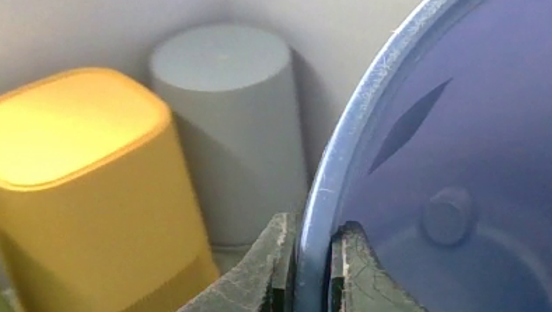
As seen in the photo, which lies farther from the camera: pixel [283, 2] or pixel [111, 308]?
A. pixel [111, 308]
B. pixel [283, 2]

B

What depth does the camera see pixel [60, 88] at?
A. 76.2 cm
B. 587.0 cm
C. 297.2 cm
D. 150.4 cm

A

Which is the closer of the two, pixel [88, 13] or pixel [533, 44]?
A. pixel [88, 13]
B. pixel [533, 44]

B

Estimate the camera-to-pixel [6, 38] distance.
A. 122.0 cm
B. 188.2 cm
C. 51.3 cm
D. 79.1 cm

D

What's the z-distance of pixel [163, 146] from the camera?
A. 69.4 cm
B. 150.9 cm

A

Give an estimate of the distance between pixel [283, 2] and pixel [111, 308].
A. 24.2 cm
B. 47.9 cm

B

